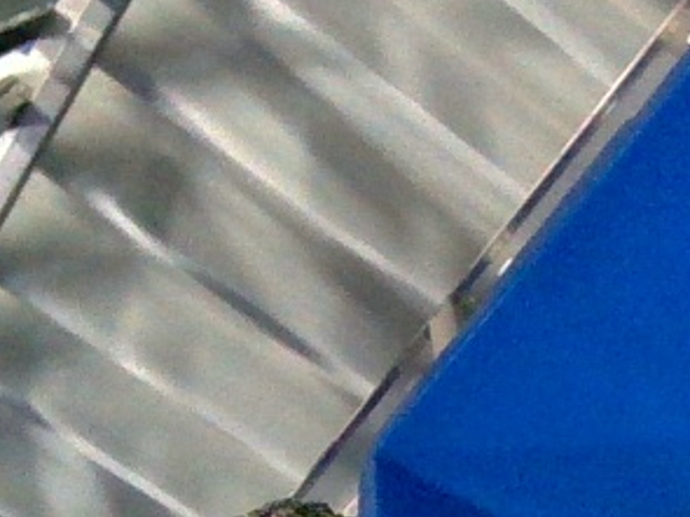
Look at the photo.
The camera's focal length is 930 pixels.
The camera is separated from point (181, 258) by 95cm.
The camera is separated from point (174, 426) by 101cm.
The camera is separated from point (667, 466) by 45cm.
